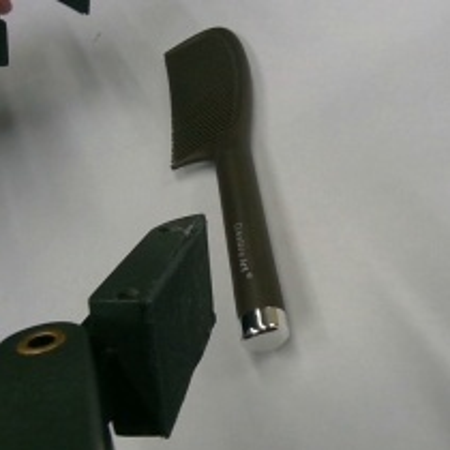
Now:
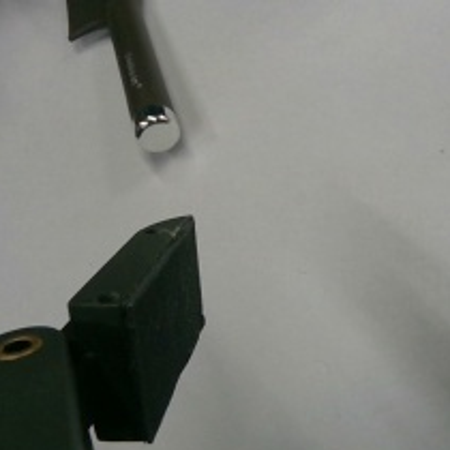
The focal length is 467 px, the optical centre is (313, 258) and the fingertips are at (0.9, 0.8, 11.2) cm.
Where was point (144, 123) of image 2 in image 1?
[254, 330]
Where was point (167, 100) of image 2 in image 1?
[279, 298]
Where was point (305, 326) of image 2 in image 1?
out of view
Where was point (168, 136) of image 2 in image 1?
[276, 339]
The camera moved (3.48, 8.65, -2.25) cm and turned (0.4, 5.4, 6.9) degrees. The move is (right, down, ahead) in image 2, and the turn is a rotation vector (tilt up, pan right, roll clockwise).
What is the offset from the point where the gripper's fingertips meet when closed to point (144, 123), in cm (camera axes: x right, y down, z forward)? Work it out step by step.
In image 1: (254, 330)
Lens distortion: small
Without the rotation = (254, 330) rotated by (-0.4, -5.4, -6.9) degrees = (218, 344)
Disparity in y = 344 - 123 = 221 px
Pixels from centre = 344 - 258 = 86 px
Depth = (focal length · move down - pixels from centre · move ahead) / disparity = (467 · 8.65 - 86 · (-2.25)) / 221 = (4039.55 - (-193.5)) / 221 = 4233.05 / 221 = 19.2 cm
Right of the camera = (x - centre x) · depth / focal length = (144 - 313) · 19.2 / 467 = -6.9 cm
Down from the camera = (y - centre y) · depth / focal length = (123 - 258) · 19.2 / 467 = -5.6 cm
From the fingertips = (right, down, depth) - fingertips = (-6.9, -5.6, 19.2) - (0.9, 0.8, 11.2) = (-7.8, -6.4, 8.0) cm
Between the fingers? no
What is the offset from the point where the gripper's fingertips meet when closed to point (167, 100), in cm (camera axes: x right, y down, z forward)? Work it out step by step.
In image 1: (279, 298)
Lens distortion: small
Without the rotation = (279, 298) rotated by (-0.4, -5.4, -6.9) degrees = (240, 308)
Disparity in y = 308 - 100 = 208 px
Pixels from centre = 308 - 258 = 50 px
Depth = (focal length · move down - pixels from centre · move ahead) / disparity = (467 · 8.65 - 50 · (-2.25)) / 208 = (4039.55 - (-112.5)) / 208 = 4152.05 / 208 = 20.0 cm
Right of the camera = (x - centre x) · depth / focal length = (167 - 313) · 20.0 / 467 = -6.3 cm
Down from the camera = (y - centre y) · depth / focal length = (100 - 258) · 20.0 / 467 = -6.8 cm
From the fingertips = (right, down, depth) - fingertips = (-6.3, -6.8, 20.0) - (0.9, 0.8, 11.2) = (-7.2, -7.6, 8.8) cm
Between the fingers? no
